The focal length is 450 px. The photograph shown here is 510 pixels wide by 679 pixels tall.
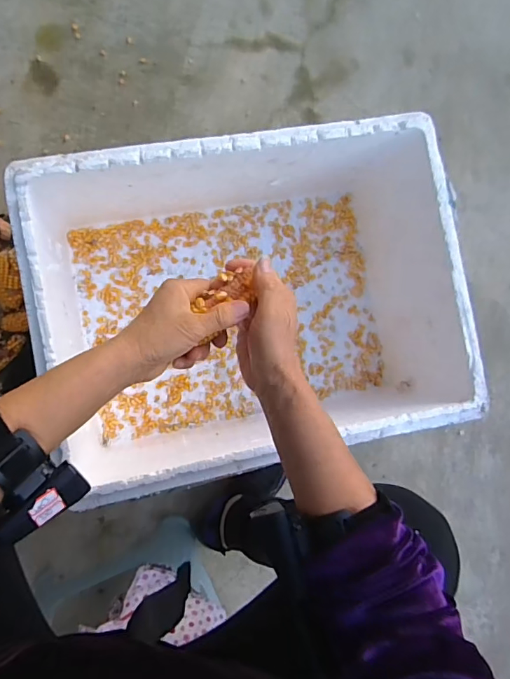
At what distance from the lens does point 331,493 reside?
370 millimetres

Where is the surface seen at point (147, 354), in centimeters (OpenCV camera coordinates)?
(-8.7, 1.2, 35.9)

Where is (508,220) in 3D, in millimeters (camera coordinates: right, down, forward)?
(549, -262, 1032)

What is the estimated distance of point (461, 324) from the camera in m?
0.668

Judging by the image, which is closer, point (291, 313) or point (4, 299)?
point (291, 313)

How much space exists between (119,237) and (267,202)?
28.8 centimetres

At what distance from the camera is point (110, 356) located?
1.141ft

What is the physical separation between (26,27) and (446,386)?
0.988 metres

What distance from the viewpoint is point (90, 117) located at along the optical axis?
0.836m

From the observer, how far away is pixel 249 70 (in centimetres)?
90.4

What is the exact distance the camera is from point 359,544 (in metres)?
0.357

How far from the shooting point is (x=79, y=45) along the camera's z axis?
0.833 m

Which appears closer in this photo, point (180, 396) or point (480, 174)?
point (180, 396)

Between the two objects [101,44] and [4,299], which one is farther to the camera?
[101,44]

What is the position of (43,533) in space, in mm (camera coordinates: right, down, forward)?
(-375, 341, 779)

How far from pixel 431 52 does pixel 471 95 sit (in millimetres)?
127

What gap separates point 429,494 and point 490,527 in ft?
0.471

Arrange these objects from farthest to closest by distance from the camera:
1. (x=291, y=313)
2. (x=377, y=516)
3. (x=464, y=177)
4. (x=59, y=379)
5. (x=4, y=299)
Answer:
(x=464, y=177) > (x=4, y=299) > (x=291, y=313) > (x=377, y=516) > (x=59, y=379)

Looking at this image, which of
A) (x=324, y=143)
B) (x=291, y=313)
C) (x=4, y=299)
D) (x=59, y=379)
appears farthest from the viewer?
(x=4, y=299)

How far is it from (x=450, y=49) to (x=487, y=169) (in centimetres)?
27.6

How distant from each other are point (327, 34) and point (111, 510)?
104.7 centimetres

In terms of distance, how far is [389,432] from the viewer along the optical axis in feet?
2.093

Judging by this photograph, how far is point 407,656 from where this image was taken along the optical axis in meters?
0.318
